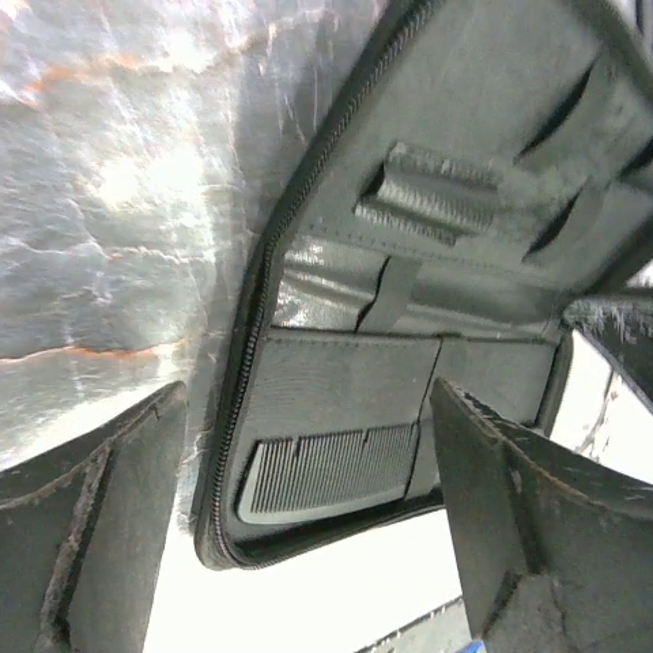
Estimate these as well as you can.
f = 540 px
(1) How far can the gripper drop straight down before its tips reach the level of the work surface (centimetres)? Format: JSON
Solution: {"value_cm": 3.4}
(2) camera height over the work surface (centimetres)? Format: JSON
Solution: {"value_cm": 13.6}
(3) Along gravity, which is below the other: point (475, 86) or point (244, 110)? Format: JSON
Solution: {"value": "point (244, 110)"}
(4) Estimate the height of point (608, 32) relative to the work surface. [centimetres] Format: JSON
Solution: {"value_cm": 4.9}
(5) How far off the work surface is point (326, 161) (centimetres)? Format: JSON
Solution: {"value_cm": 2.3}
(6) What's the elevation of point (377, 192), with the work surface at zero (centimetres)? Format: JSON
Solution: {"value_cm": 2.4}
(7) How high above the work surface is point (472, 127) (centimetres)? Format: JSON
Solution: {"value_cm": 2.9}
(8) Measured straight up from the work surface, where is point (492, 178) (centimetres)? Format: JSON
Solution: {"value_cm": 2.7}
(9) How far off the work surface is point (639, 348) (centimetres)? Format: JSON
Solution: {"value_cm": 5.4}
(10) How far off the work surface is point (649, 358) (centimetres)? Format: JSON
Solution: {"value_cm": 5.9}
